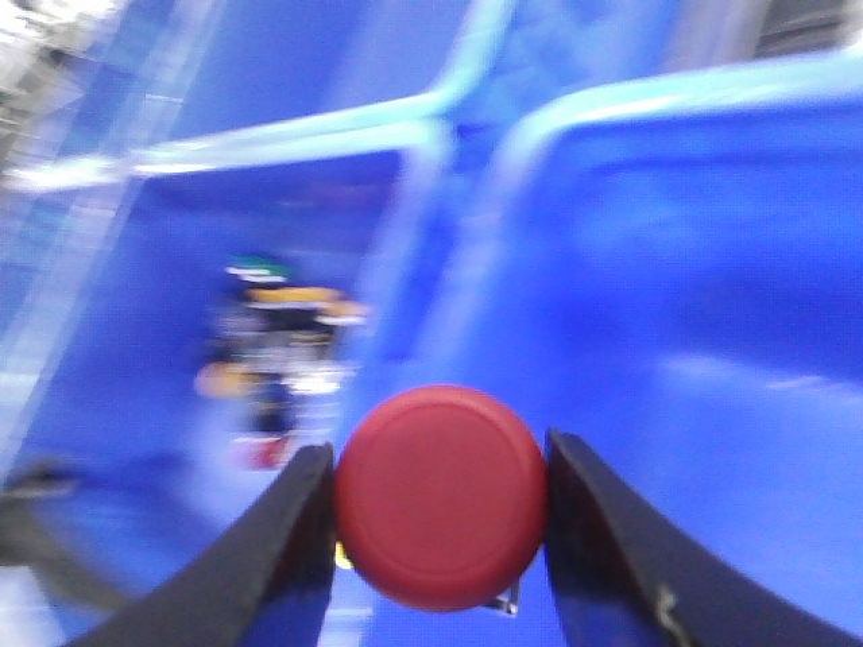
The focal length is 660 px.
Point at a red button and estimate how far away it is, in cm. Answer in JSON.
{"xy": [442, 496], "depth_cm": 11.9}
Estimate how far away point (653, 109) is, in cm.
21.8
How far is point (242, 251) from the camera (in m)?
0.603
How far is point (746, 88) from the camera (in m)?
0.198
